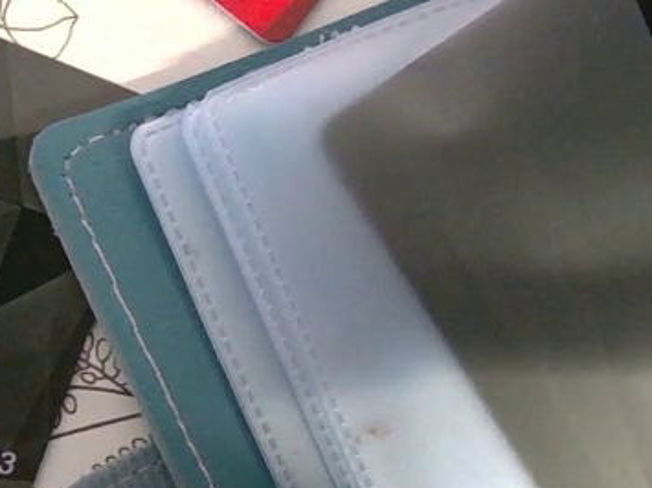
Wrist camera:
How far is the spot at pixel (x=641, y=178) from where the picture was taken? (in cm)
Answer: Around 10.2 cm.
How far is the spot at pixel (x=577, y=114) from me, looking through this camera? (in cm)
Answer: Around 10.2 cm.
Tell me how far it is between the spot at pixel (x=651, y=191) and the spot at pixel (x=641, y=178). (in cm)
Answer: Around 0.2 cm.
